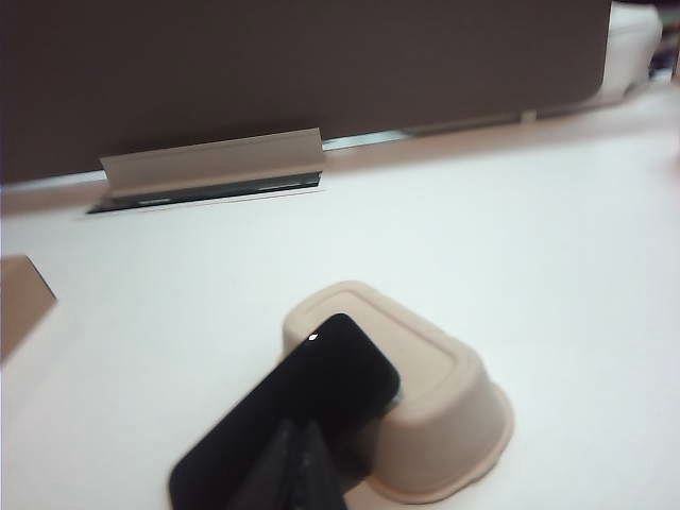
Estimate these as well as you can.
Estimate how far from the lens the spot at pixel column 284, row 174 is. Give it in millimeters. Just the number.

769

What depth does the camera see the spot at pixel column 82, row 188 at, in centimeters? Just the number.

86.4

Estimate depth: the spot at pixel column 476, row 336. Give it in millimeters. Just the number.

396

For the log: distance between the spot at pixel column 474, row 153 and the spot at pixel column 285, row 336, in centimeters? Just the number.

46.9

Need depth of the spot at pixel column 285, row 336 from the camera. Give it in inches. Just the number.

14.4

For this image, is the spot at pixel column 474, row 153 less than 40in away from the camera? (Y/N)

Y.

